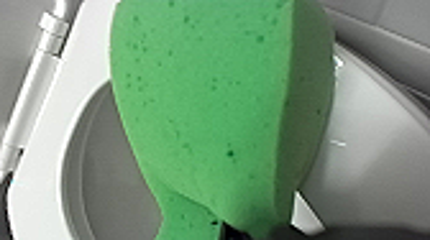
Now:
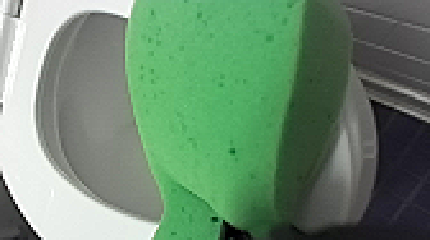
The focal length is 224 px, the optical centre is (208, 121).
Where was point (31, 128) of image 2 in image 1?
[56, 189]
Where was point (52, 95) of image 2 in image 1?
[83, 149]
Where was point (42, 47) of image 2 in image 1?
[81, 99]
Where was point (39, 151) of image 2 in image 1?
[61, 220]
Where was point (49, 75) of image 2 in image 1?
[84, 127]
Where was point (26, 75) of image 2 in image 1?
[59, 126]
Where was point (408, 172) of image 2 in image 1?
out of view
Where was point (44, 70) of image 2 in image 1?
[80, 123]
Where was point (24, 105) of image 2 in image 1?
[50, 160]
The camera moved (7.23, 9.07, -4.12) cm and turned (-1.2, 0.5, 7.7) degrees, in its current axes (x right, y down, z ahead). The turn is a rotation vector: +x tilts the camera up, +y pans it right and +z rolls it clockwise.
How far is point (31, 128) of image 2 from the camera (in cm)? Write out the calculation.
Match in image 1: (56, 189)
Lens distortion: small
With the camera's turn undone = (56, 189) rotated by (1.2, -0.5, -7.7) degrees = (64, 204)
Shift in y = 204 - 128 = 76 px
Pixels from centre = 204 - 121 = 83 px
Depth = (focal length * move down - pixels from centre * move ahead) / shift = (224 * 9.07 - 83 * (-4.12)) / 76 = (2031.68 - (-341.96)) / 76 = 2373.64 / 76 = 31.2 cm
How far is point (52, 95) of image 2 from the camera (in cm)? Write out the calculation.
Match in image 1: (83, 149)
Lens distortion: small
With the camera's turn undone = (83, 149) rotated by (1.2, -0.5, -7.7) degrees = (85, 161)
Shift in y = 161 - 95 = 66 px
Pixels from centre = 161 - 121 = 40 px
Depth = (focal length * move down - pixels from centre * move ahead) / shift = (224 * 9.07 - 40 * (-4.12)) / 66 = (2031.68 - (-164.8)) / 66 = 2196.48 / 66 = 33.3 cm
